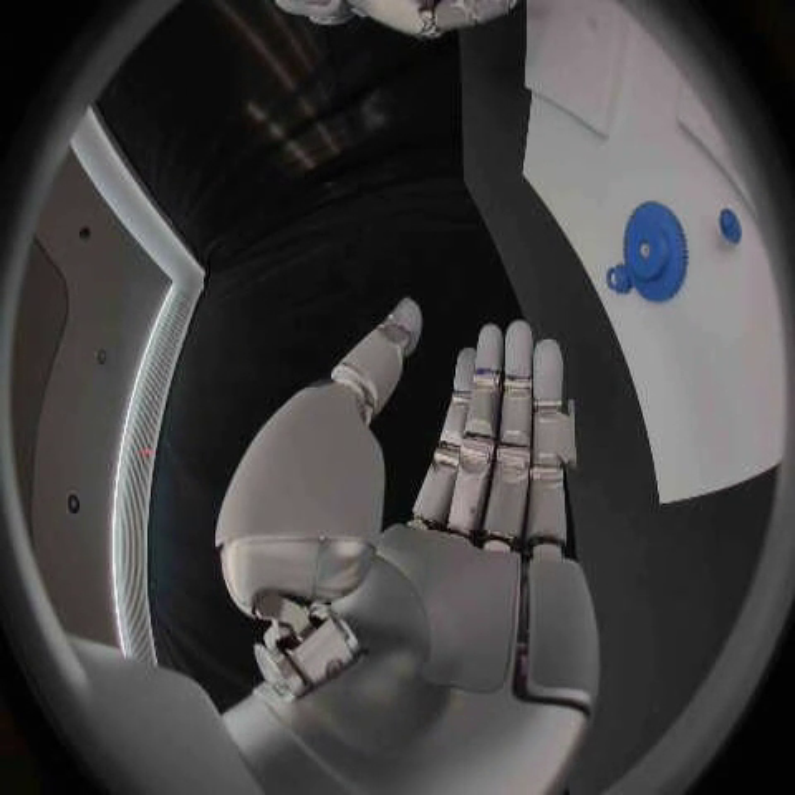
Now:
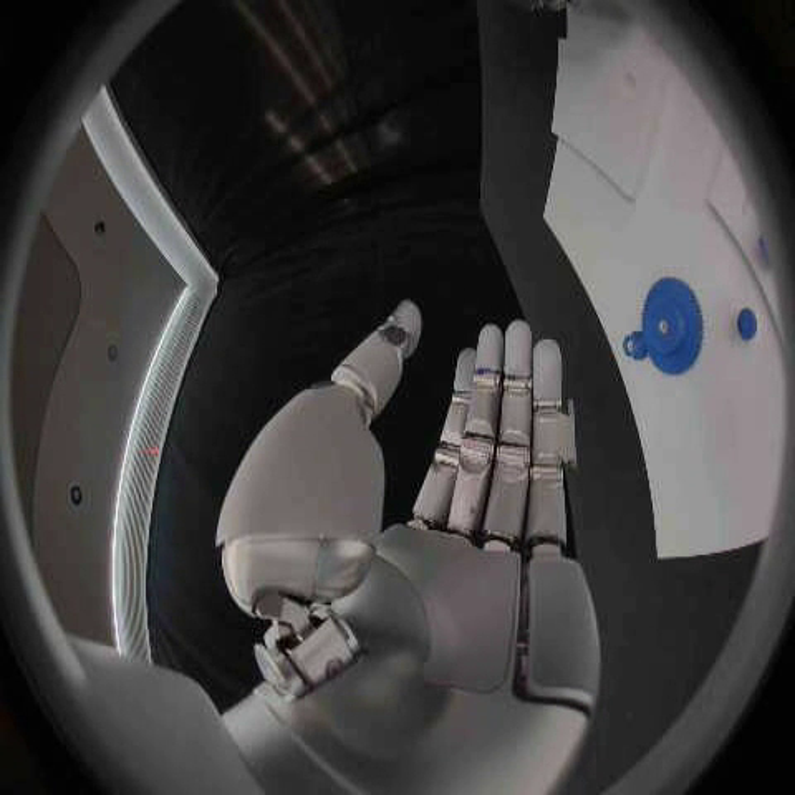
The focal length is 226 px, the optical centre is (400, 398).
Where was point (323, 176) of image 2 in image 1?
[306, 160]
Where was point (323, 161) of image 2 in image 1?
[305, 146]
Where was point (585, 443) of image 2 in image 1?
[577, 400]
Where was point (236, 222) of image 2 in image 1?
[220, 216]
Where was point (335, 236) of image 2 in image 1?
[320, 220]
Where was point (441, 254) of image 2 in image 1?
[427, 230]
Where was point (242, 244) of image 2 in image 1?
[228, 237]
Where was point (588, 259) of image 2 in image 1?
[569, 206]
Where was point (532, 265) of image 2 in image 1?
[515, 227]
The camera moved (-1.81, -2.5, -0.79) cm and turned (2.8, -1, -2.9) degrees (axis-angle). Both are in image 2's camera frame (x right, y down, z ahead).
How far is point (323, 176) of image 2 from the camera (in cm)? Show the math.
Same point in image 1: (306, 160)
Lens distortion: too large to triangulate
Depth: about 87.2 cm
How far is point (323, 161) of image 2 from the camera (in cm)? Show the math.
Same point in image 1: (305, 146)
Lens distortion: too large to triangulate
Depth: about 81.1 cm
